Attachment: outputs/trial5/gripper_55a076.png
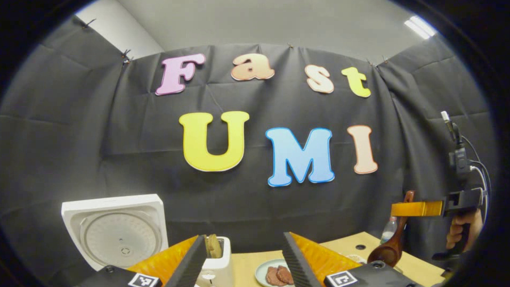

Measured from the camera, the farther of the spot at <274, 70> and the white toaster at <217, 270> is the spot at <274, 70>.
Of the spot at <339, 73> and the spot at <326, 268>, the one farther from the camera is the spot at <339, 73>.
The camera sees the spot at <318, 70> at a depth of 0.947 meters.
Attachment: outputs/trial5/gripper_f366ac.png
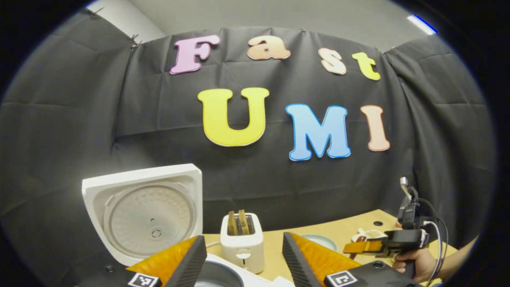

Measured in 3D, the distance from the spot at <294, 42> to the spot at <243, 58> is 0.362 meters.
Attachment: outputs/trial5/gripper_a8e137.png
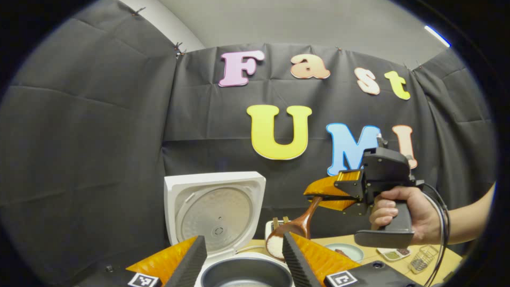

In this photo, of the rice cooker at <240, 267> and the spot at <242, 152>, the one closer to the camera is the rice cooker at <240, 267>.
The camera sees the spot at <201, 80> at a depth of 1.009 meters.
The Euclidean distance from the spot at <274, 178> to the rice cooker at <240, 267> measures 0.558 meters.
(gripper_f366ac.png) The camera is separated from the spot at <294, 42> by 0.878 meters.
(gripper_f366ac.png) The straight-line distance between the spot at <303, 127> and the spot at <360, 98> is 0.466 meters.
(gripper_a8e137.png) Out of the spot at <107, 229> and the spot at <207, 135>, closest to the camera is the spot at <107, 229>.
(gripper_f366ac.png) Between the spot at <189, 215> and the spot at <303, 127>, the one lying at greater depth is the spot at <303, 127>.
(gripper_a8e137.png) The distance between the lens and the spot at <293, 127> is 0.912 meters.
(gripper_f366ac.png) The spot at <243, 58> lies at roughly 0.857 meters from the camera.
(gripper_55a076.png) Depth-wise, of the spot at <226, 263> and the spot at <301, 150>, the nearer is the spot at <226, 263>.
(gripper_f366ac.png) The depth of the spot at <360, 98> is 0.867 meters.
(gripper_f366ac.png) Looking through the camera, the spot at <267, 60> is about 0.862 meters away.
